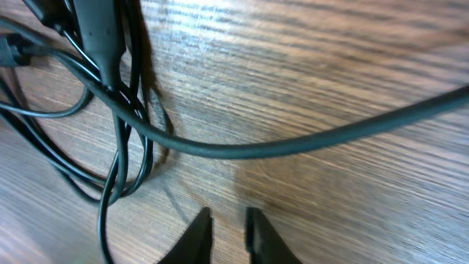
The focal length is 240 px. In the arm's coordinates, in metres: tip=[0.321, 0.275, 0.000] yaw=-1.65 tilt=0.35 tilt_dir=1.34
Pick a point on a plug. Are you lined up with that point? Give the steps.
Plug: pixel (13, 59)
Where the gripper would land: (241, 199)
Offset right in the image ~ -0.112 m
Offset up in the image ~ 0.058 m
Image right, in the arm's axes = (cos(yaw), sin(yaw)) = (cos(-1.65), sin(-1.65)) = (-0.079, -0.997)
Image up, in the arm's axes = (-sin(yaw), cos(yaw)) = (0.997, -0.079)
Move = offset right * image right + offset up * image up = -0.112 * (-0.079, -0.997) + 0.058 * (0.997, -0.079) = (0.067, 0.107) m
New position = tip + move = (0.321, 0.275) + (0.067, 0.107) = (0.388, 0.382) m
Distance to move = sqrt(0.067**2 + 0.107**2) = 0.126 m
Lined up (within 0.02 m)? 0.126 >= 0.02, so no
